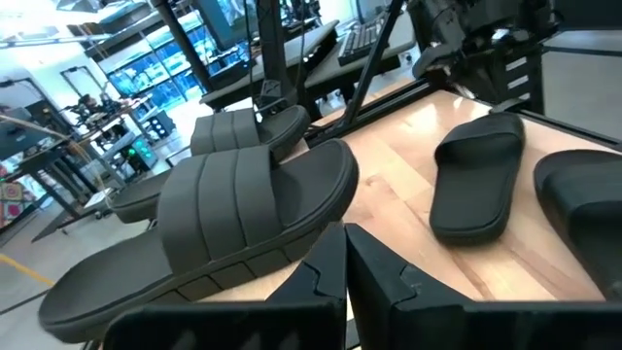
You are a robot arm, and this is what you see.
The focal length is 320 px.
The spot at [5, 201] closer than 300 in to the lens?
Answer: Yep
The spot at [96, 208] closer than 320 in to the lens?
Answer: Yep
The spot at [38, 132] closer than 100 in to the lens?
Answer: Nope
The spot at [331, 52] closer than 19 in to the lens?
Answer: Nope
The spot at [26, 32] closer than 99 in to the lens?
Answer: Nope
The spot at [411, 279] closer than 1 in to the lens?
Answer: Nope
